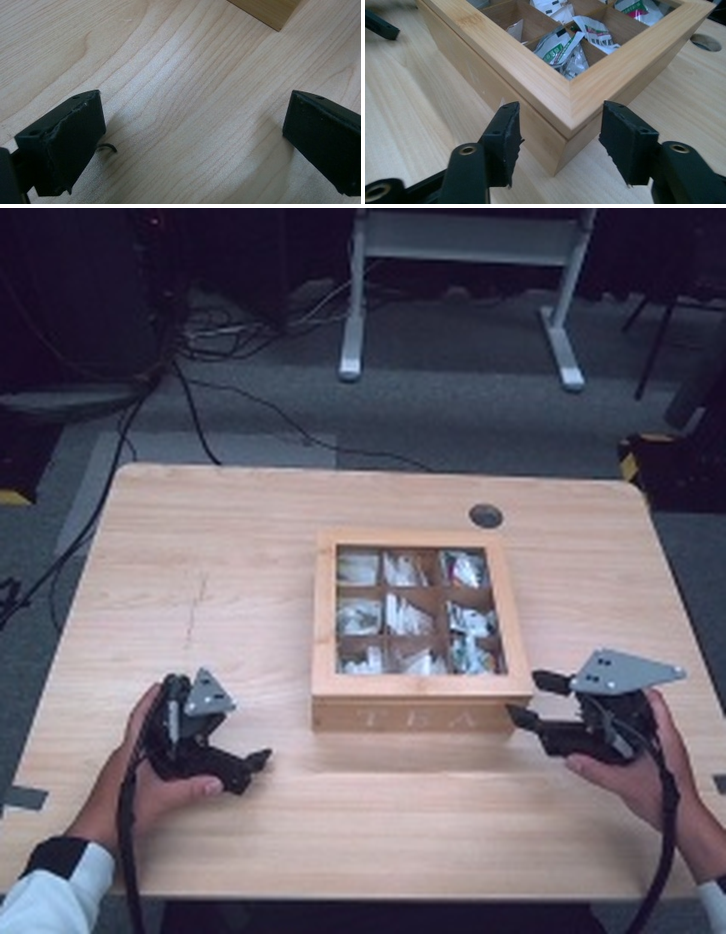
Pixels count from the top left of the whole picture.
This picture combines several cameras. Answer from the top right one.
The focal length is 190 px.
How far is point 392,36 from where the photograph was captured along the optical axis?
0.248 metres

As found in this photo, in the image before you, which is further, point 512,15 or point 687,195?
point 512,15

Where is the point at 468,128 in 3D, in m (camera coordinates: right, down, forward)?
(-0.077, 0.026, 0.186)

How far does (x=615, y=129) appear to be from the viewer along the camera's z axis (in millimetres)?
83

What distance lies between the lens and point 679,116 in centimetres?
21.2

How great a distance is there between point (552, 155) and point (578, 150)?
2.14 inches

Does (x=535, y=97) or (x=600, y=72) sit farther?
(x=600, y=72)

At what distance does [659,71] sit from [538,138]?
193 millimetres

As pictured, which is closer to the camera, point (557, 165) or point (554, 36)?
point (557, 165)

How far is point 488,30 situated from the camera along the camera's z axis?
0.432ft

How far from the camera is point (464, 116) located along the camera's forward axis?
194 mm

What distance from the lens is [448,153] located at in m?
0.170

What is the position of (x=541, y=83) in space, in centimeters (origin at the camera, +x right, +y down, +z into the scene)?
(-0.2, -0.9, 9.6)

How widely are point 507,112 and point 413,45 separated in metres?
0.250

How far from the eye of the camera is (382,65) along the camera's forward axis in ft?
0.754

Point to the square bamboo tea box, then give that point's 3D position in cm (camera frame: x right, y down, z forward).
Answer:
(569,96), at (1.2, -0.3, 9.4)

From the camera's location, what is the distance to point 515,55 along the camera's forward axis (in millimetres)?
111

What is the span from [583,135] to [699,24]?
200mm
